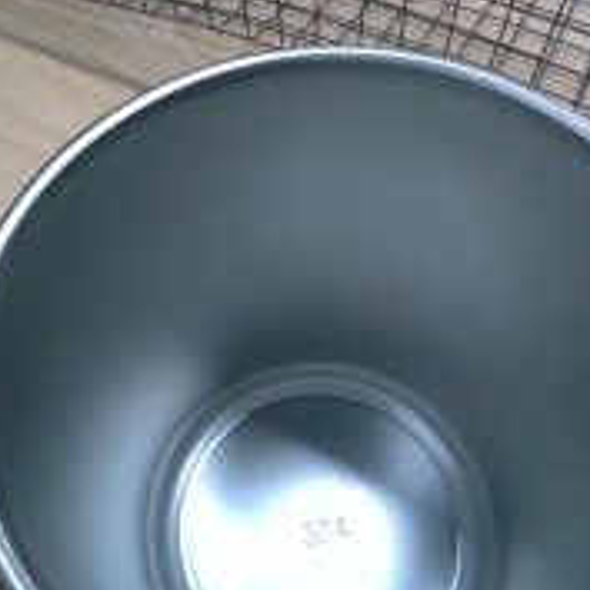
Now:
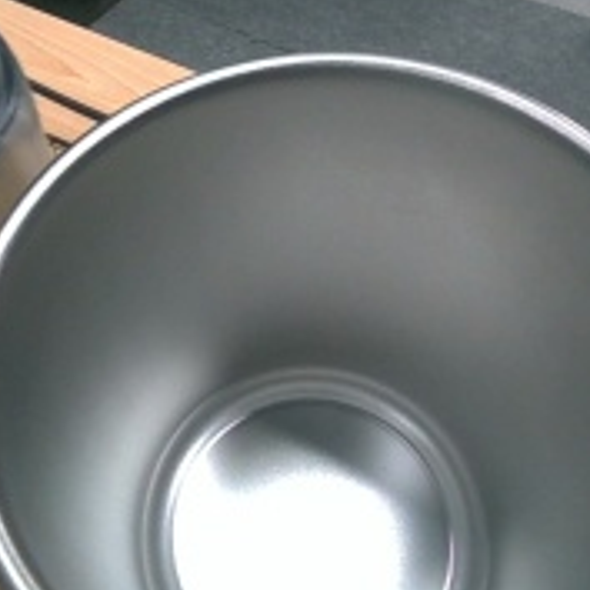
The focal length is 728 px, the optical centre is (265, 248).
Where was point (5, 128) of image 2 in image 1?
out of view
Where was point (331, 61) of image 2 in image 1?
moved
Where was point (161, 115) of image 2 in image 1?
moved
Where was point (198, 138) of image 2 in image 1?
moved
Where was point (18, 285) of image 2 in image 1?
on the gripper
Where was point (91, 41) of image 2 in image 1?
out of view
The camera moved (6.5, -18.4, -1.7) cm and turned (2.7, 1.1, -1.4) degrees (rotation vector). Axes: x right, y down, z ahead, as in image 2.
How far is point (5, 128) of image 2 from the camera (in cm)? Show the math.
Same point in image 1: out of view, so can't triangulate
Depth by eye ≈ 18.8 cm
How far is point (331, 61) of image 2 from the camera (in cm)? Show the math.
Same point in image 1: it moved, so can't triangulate
Depth by eye ≈ 9.2 cm
